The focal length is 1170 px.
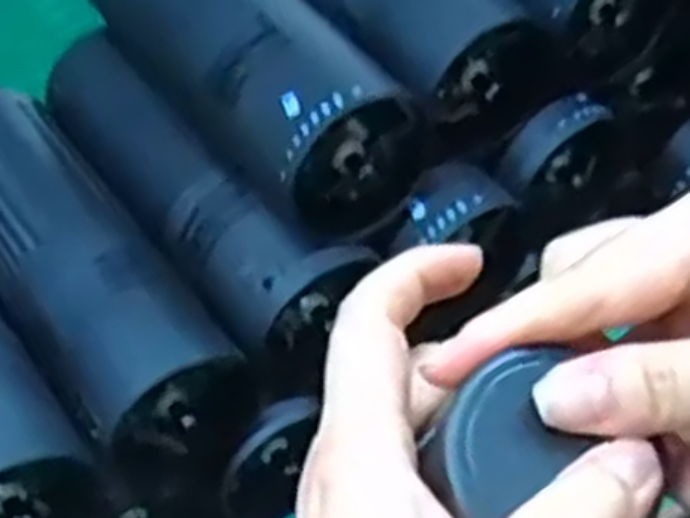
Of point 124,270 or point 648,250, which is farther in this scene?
point 124,270

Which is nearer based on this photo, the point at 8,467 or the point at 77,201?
the point at 8,467

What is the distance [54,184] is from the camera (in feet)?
1.38

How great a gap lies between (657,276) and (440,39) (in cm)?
14.7

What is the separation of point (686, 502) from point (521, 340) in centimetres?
5.9

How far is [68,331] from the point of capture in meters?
0.37

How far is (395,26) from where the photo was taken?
0.39 metres

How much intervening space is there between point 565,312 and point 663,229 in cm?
3.1

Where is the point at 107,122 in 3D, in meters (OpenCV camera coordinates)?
(-0.090, -0.051, 0.450)

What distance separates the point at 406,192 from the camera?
1.292ft

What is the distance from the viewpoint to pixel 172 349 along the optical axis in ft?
1.20

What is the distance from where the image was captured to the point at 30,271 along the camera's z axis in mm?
389

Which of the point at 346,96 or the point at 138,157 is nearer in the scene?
the point at 346,96

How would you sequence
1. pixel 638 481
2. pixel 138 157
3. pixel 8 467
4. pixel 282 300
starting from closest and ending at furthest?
pixel 638 481 → pixel 8 467 → pixel 282 300 → pixel 138 157

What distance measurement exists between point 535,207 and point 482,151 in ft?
0.12

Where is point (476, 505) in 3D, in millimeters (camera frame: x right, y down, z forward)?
(29, 55, 256)

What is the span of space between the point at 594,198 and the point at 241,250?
0.489 feet

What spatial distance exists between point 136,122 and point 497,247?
142 mm

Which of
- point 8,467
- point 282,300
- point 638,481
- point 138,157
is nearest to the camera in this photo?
point 638,481

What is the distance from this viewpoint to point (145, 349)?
0.37m

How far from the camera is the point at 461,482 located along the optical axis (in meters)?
0.26

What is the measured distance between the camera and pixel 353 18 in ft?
1.30

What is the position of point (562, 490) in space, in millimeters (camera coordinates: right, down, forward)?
(48, 51, 251)
